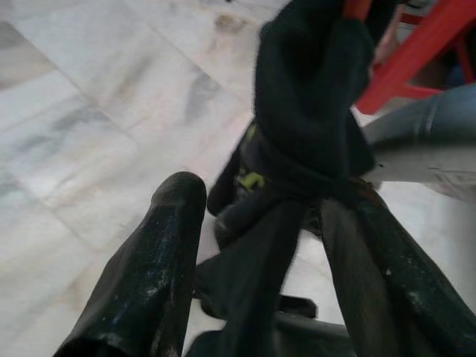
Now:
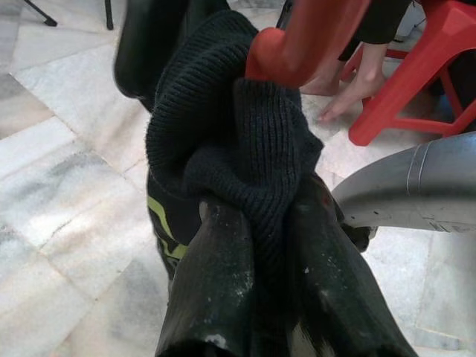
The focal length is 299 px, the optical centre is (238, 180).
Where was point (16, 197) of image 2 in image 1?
[20, 149]
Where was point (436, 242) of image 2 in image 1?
[434, 211]
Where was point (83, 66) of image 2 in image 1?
[86, 19]
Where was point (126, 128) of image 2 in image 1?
[130, 85]
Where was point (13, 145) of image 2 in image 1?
[15, 97]
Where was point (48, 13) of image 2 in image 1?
out of view
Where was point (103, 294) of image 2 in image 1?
[106, 246]
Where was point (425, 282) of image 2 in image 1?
hidden
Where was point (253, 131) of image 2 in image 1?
moved
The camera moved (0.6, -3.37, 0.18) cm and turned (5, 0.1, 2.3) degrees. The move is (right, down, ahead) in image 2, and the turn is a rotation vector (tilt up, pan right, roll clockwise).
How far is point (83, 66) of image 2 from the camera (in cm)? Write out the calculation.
In image 1: (86, 19)
Lens distortion: small
With the camera's turn undone = (86, 19) rotated by (-5, -0.1, -2.3) degrees = (86, 57)
Shift in y = 57 - 66 = -9 px, too small to triangulate
Depth ~ 96.6 cm
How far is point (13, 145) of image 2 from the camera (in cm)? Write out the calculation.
In image 1: (15, 97)
Lens distortion: small
With the camera's turn undone = (15, 97) rotated by (-5, -0.1, -2.3) degrees = (16, 133)
Shift in y = 133 - 145 = -12 px
Pixels from centre = 133 - 180 = -47 px
Depth = (focal length * move down - pixels from centre * move ahead) / shift = (299 * (-3.37) - (-47) * 0.18) / (-12) = (-1007.63 - (-8.46)) / (-12) = -999.17 / (-12) = 83.3 cm
